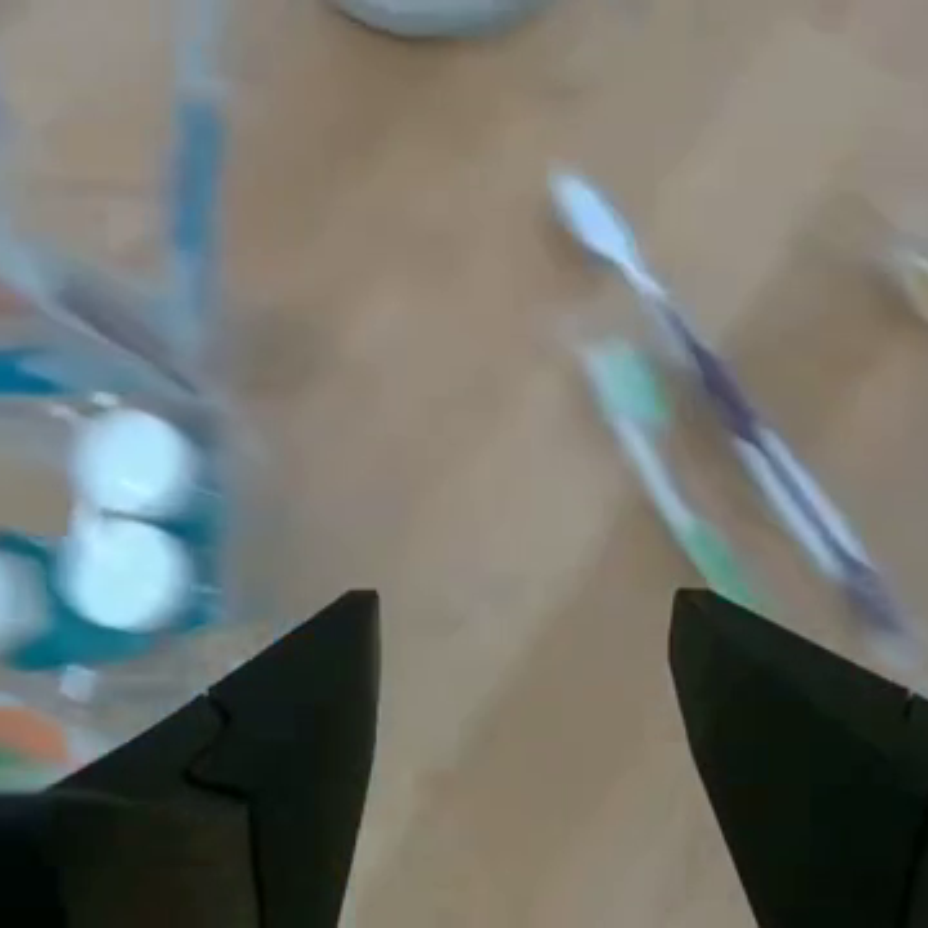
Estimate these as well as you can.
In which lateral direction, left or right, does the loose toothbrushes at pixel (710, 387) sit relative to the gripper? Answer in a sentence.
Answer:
The answer is right.
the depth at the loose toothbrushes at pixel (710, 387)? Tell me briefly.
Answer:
27.5 cm or so.
